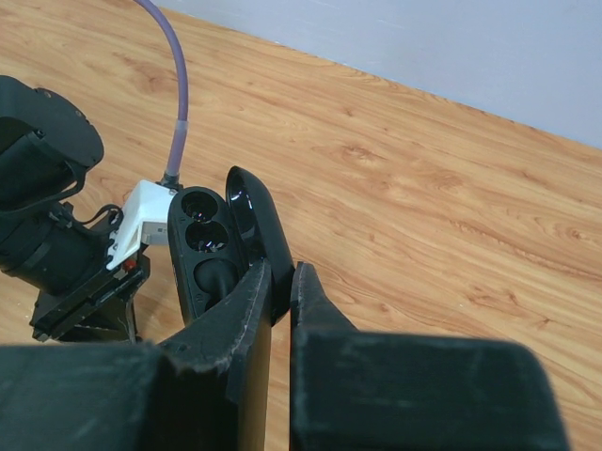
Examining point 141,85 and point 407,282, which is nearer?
point 407,282

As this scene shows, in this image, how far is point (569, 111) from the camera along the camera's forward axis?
1.710 feet

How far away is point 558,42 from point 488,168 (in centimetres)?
15.8

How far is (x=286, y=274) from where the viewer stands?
0.124 metres

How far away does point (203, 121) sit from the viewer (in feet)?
1.786

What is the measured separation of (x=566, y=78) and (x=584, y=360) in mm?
328

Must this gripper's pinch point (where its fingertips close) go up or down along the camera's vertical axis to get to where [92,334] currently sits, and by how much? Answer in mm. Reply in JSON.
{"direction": "down", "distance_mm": 77}

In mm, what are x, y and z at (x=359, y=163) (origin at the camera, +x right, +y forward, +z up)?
(75, 518, 80)

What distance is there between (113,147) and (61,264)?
0.276 m

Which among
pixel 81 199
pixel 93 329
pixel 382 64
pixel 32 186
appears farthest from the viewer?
pixel 382 64

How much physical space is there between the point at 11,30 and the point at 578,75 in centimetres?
81.5

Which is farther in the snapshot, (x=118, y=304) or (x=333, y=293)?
(x=333, y=293)

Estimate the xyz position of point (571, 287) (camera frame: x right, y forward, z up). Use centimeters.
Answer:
(29.7, 44.5, -6.8)

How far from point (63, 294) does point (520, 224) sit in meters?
0.479

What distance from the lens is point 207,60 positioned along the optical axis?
604 millimetres

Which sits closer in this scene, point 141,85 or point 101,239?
point 101,239

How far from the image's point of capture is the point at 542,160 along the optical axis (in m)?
0.531

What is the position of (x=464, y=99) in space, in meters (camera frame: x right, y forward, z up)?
(0.230, 0.570, 0.178)

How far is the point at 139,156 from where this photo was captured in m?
0.512

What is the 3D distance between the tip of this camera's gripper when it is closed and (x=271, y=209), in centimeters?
2.3

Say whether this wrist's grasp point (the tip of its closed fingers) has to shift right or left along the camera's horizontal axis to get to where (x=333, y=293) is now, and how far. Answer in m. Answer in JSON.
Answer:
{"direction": "right", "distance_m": 0.043}

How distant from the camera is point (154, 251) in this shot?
44.6cm

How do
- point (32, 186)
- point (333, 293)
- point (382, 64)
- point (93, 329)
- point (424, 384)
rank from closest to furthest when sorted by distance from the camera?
1. point (424, 384)
2. point (32, 186)
3. point (93, 329)
4. point (333, 293)
5. point (382, 64)

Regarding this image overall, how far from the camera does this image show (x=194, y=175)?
1.641 ft

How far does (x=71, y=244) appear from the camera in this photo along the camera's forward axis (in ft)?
0.944

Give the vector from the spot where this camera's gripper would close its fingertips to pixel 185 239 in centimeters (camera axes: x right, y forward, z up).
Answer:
(-3.5, 0.4, 1.2)
